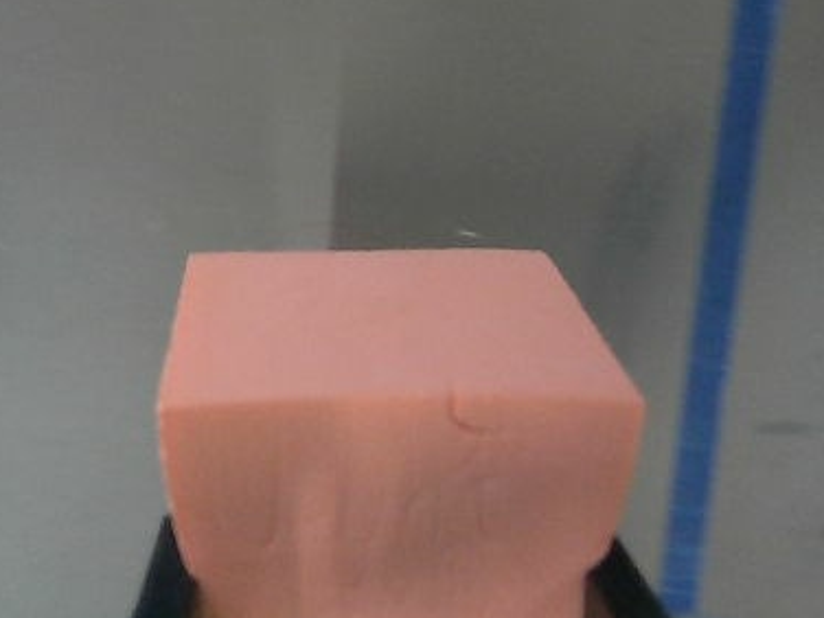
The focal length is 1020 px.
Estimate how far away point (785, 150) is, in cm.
23.0
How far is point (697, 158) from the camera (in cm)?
23.0
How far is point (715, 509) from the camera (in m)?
0.241
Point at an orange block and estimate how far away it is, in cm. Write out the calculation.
Position in the image: (399, 432)
Opposite edges: (167, 486), (625, 486)
Span in the image = 625 − 167 = 458 px
Physical span ≈ 5.6 cm
Depth = focal length × physical span ÷ span in the image = 1020 × 5.6 ÷ 458 = 12.5 cm
